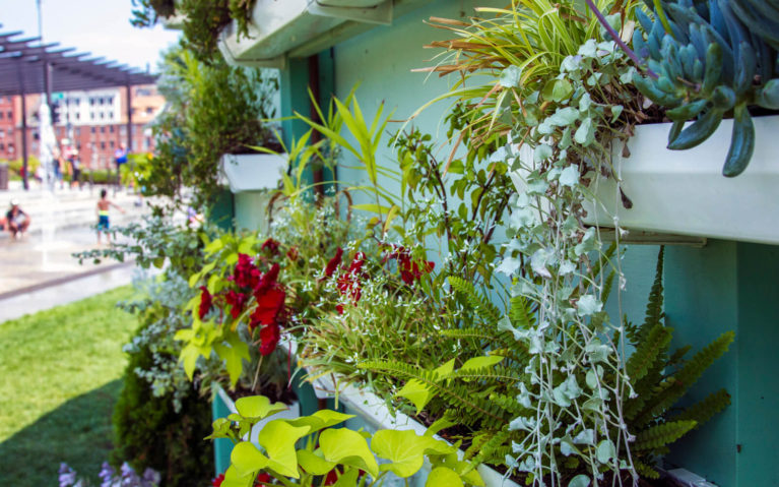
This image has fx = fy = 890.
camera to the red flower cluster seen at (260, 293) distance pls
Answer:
The z-distance from the camera to the red flower cluster seen at (260, 293) is 2.19 m.
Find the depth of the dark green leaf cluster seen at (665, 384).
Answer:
The dark green leaf cluster seen at (665, 384) appears at a camera distance of 1.64 m.
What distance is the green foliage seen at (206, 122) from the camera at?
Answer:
As far as I can tell, the green foliage seen at (206, 122) is 3.02 m from the camera.
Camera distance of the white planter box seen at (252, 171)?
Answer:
The white planter box seen at (252, 171) has a depth from the camera of 2.93 m.
